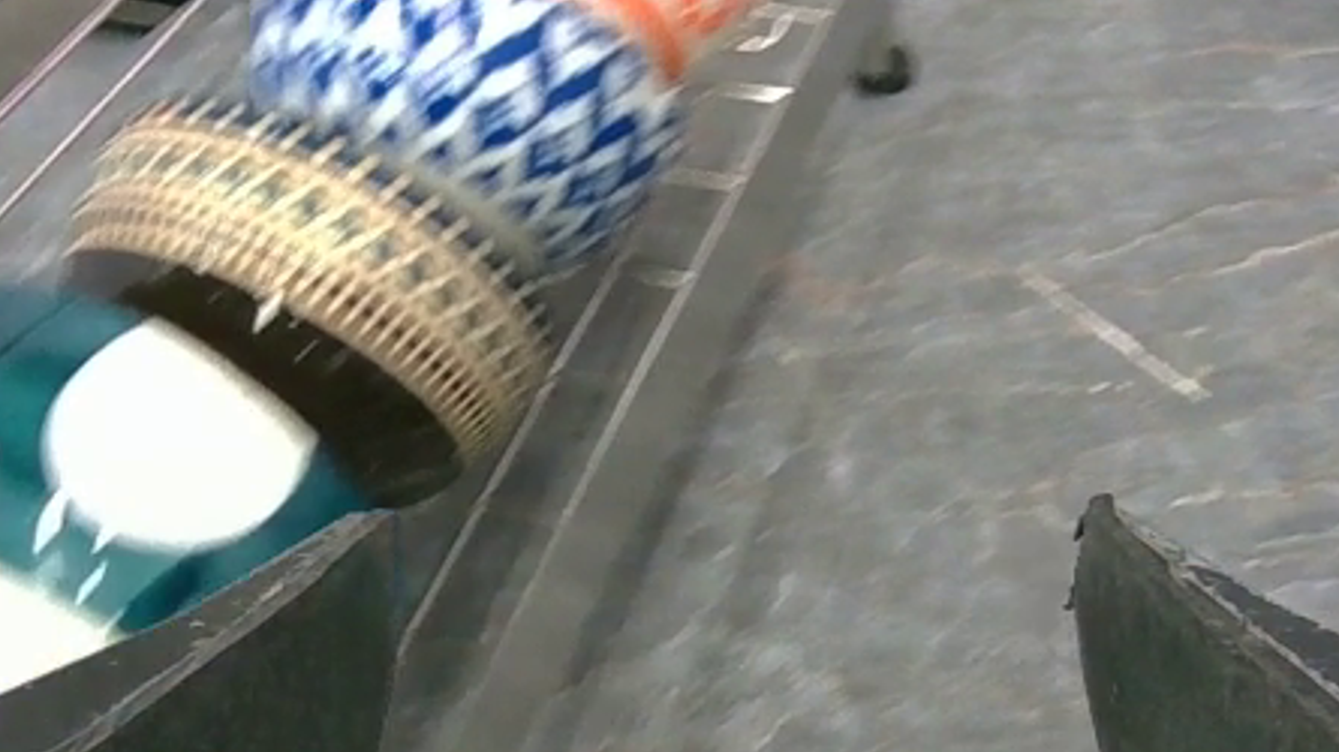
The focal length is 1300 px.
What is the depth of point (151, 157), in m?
0.266
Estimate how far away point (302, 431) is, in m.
0.239
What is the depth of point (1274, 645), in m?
0.099
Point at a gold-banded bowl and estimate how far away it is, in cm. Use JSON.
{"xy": [308, 254], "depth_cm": 25.3}
